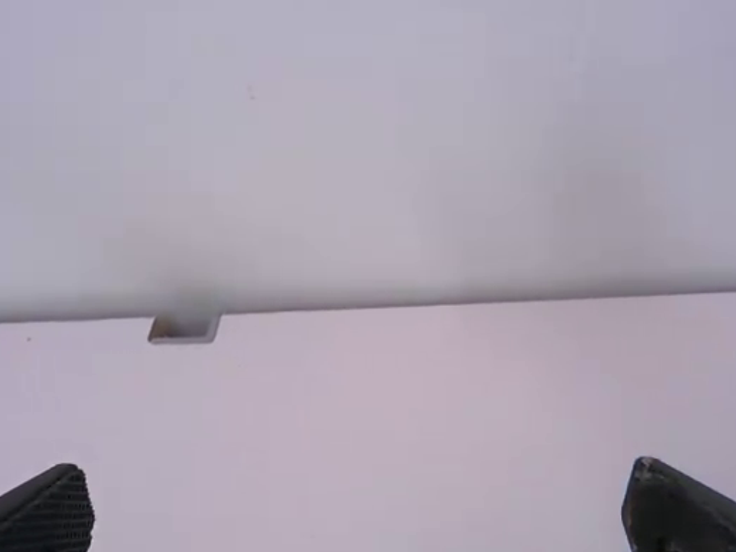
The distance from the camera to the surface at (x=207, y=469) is 15.7 inches.
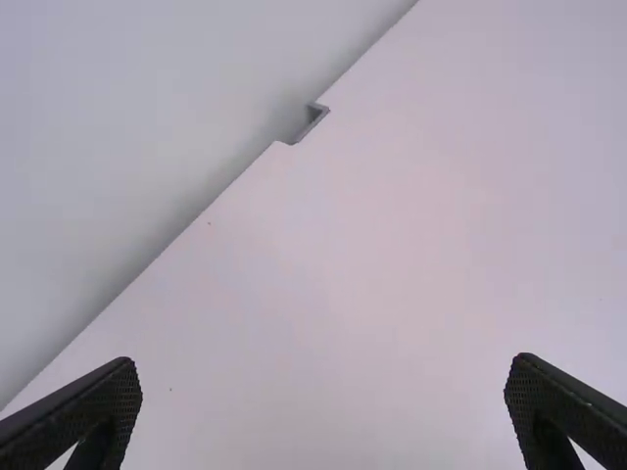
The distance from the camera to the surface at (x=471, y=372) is 9.6 inches.
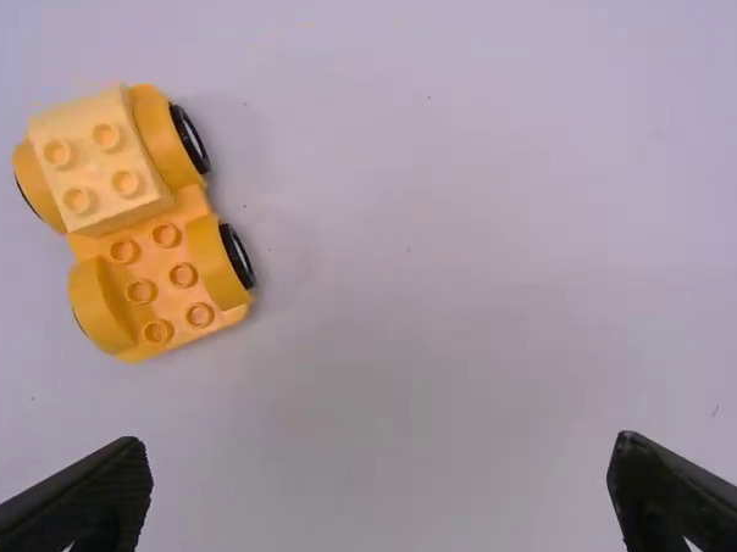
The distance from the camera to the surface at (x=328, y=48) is 7.9 inches.
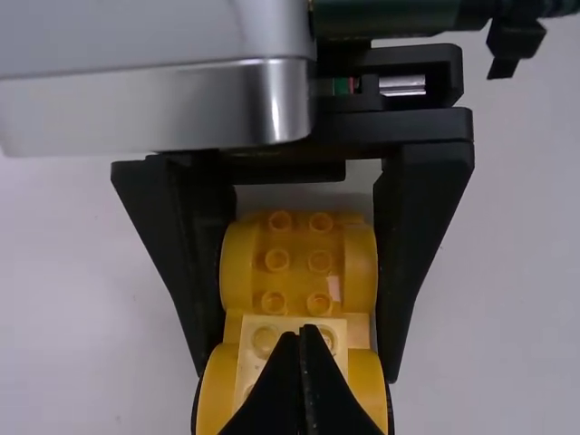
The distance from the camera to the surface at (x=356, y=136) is 3.4 inches.
